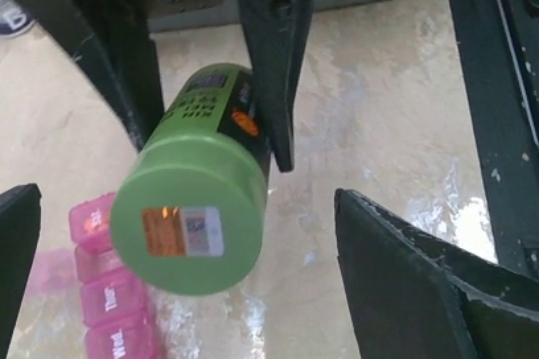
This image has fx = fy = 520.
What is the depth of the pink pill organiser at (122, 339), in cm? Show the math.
True size ≈ 4.2 cm
Edges: (83, 321), (151, 311)
Size in pixels = √((151 - 83)² + (321 - 311)²) = 69 px
Distance from the camera = focal length × true size / size in pixels = 520 × 4.2 / 69 = 31.7 cm
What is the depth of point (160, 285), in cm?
17.1
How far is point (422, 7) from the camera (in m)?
0.412
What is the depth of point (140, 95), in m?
0.213
